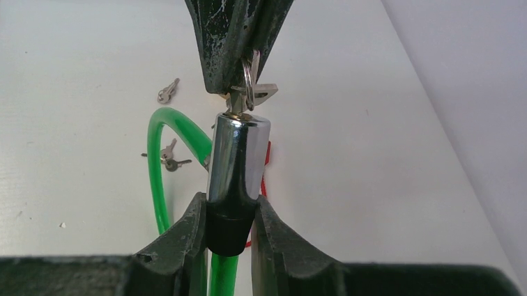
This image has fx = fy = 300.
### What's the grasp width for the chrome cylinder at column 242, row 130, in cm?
Approximately 2.0cm.

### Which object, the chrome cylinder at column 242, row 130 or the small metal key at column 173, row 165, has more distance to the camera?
The small metal key.

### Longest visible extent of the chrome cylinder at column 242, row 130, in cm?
Approximately 5.8cm.

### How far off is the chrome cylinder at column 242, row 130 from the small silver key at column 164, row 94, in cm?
Approximately 30.1cm.

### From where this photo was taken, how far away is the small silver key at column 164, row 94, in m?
Approximately 0.384m.

